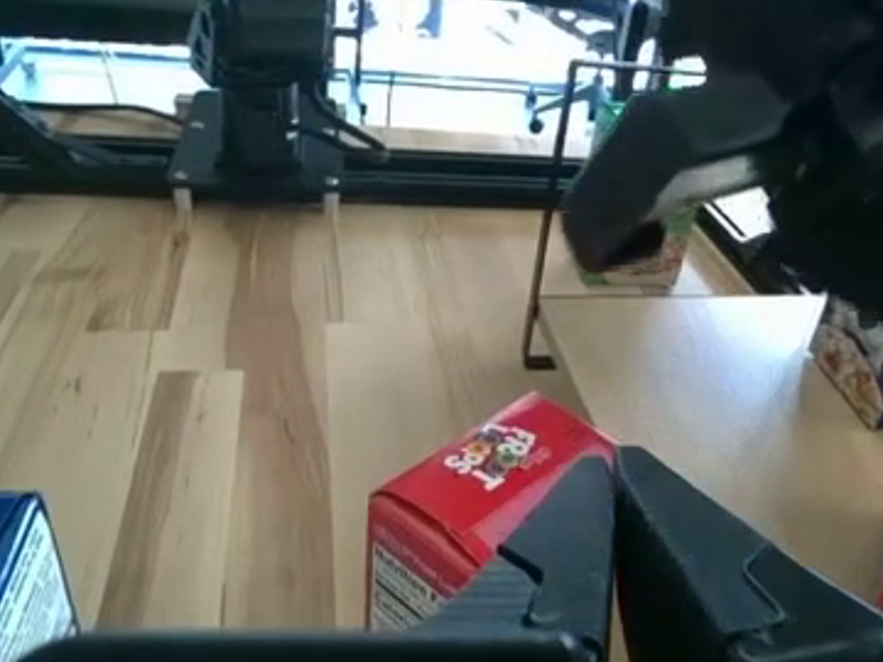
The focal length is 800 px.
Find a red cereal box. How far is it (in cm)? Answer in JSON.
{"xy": [445, 513], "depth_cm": 20.5}
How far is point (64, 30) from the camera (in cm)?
82.9
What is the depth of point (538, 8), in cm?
98.8
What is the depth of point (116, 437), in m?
0.381
